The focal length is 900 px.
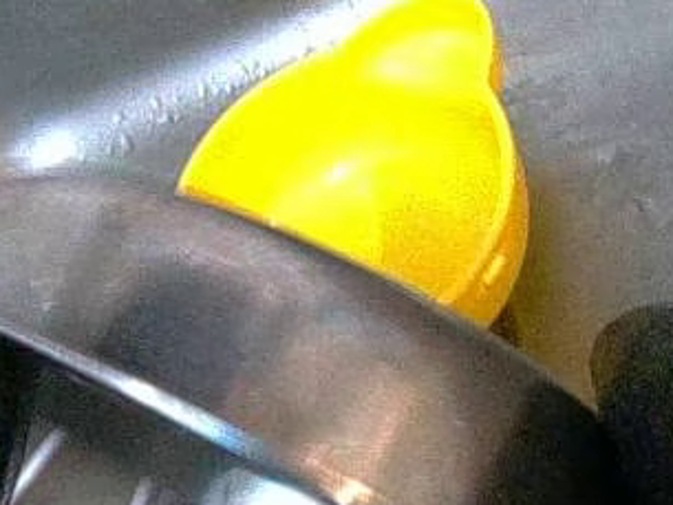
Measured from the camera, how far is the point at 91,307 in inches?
3.04

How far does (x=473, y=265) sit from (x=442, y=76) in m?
0.066

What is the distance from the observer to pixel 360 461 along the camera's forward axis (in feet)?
0.244

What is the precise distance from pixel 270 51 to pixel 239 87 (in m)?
0.018

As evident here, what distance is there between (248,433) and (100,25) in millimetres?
286

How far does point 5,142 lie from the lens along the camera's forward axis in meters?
0.354

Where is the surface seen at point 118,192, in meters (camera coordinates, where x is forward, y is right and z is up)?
(0.088, -0.022, 0.006)

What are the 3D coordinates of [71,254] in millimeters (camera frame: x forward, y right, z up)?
(81, -25, 0)

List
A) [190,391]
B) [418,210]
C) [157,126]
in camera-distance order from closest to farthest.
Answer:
[190,391], [418,210], [157,126]

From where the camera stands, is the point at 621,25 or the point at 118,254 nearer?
the point at 118,254

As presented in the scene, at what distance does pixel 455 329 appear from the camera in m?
0.087

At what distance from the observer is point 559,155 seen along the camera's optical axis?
0.940 feet

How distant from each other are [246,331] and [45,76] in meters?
0.295

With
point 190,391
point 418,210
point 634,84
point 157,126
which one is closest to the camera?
point 190,391

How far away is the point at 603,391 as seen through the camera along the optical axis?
0.313 feet

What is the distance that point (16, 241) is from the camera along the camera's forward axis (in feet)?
0.276

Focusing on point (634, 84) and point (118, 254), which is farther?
point (634, 84)

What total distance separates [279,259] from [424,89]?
0.592 feet

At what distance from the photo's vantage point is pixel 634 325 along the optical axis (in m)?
0.096

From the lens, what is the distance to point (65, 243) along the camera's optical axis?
82mm

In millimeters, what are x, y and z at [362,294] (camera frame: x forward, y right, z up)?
(85, 2, -4)

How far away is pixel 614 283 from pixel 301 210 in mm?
93

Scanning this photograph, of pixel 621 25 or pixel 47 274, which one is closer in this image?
pixel 47 274
